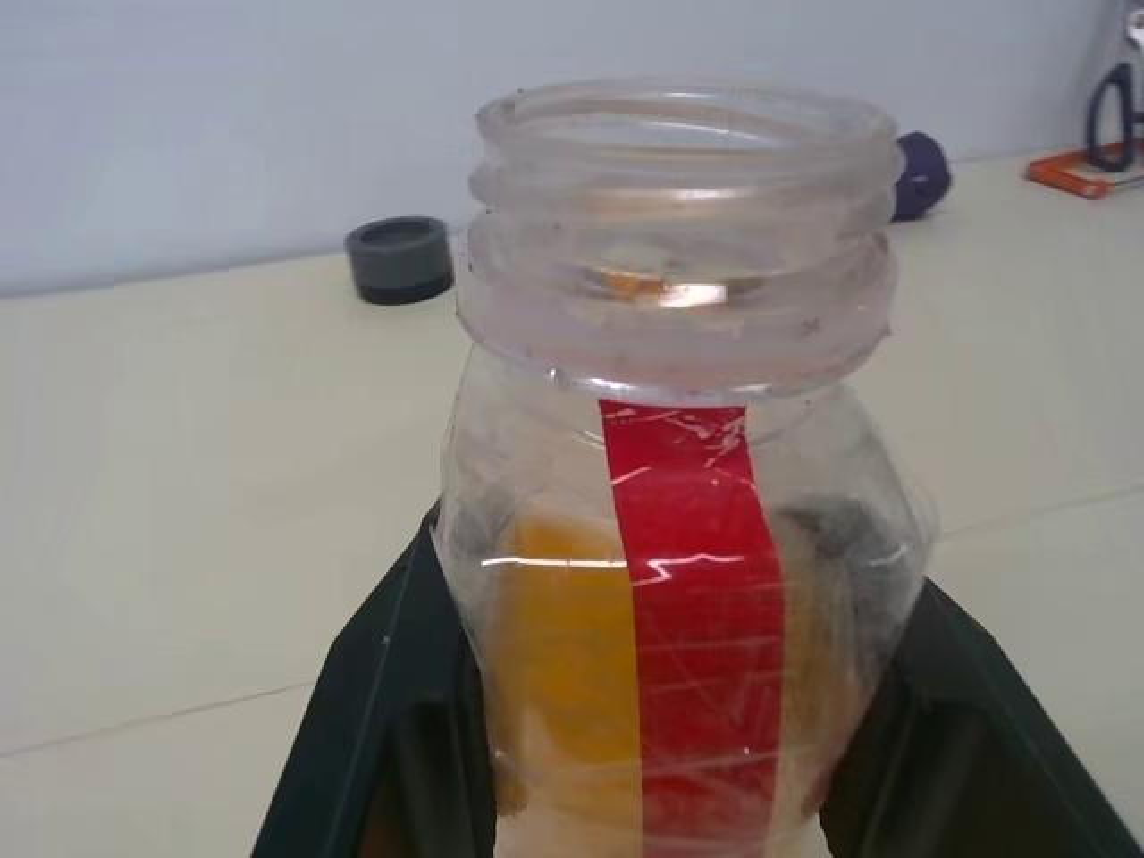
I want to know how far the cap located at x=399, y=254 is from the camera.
Around 42.8 centimetres.
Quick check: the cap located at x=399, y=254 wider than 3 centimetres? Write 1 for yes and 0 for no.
1
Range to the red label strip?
Around 5.9 centimetres.
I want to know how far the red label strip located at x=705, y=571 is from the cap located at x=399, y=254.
Around 40.6 centimetres.
